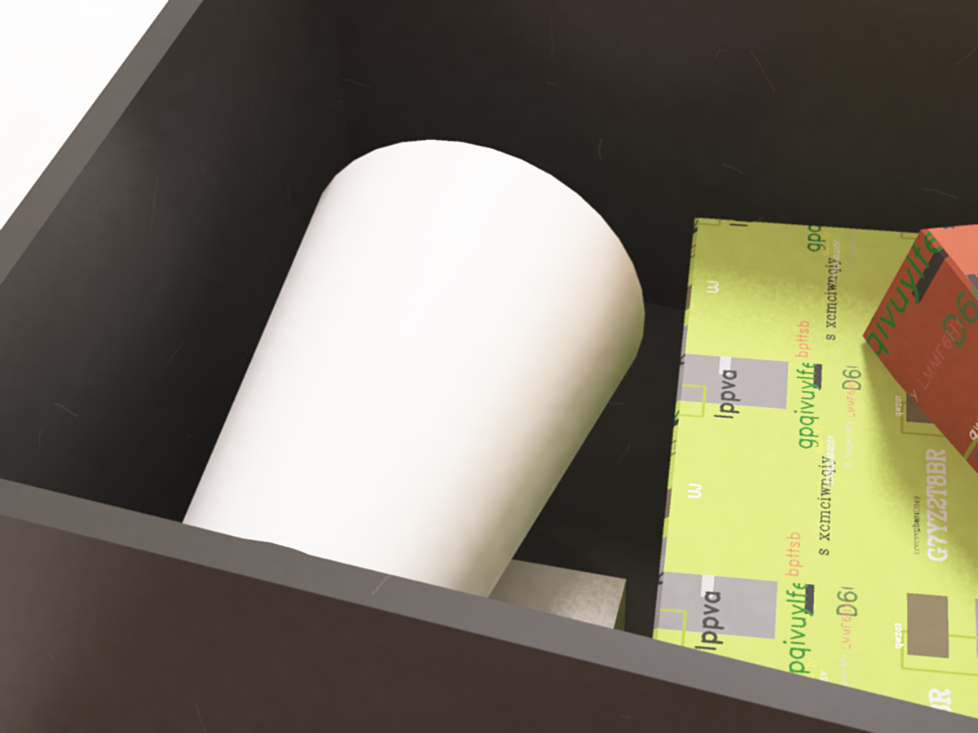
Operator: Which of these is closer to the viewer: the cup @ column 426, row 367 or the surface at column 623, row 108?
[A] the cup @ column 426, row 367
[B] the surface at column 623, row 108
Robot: A
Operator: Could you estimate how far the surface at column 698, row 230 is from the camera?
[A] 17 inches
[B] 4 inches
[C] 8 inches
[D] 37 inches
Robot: A
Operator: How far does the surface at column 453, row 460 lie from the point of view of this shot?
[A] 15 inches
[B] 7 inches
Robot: A
